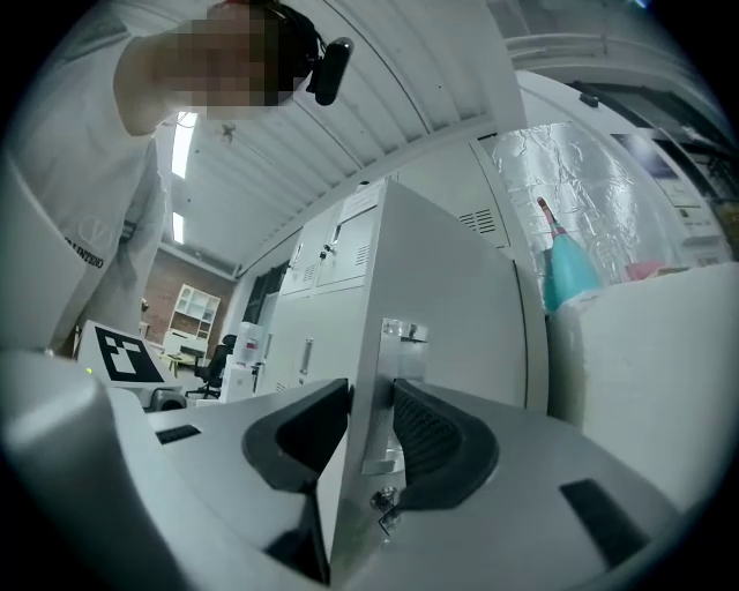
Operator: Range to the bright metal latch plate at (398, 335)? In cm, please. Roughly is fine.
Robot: 12 centimeters
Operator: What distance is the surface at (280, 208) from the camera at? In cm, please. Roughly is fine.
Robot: 211 centimeters
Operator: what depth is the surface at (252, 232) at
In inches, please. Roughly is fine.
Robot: 104 inches
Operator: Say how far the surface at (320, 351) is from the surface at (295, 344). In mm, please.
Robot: 145 millimeters
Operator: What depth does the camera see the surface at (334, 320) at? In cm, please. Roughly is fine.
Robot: 47 centimeters
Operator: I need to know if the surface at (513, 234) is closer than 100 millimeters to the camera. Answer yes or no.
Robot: no
